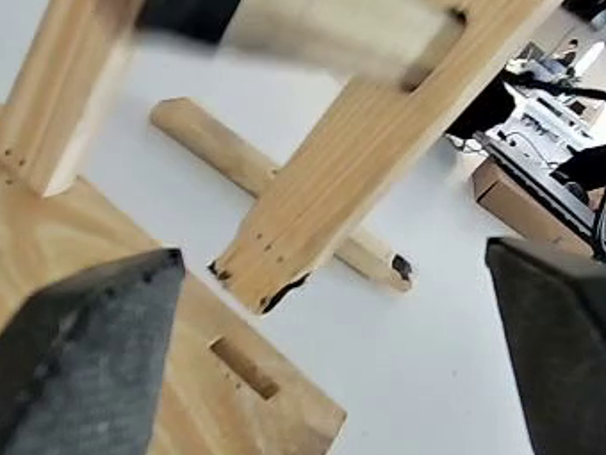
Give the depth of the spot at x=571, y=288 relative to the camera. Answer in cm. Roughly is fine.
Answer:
7
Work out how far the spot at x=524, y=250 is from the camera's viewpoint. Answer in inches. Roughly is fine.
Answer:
3
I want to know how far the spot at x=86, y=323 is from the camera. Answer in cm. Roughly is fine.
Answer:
7
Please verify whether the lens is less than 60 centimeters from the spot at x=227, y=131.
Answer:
Yes
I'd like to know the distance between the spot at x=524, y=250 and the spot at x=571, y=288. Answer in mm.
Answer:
18
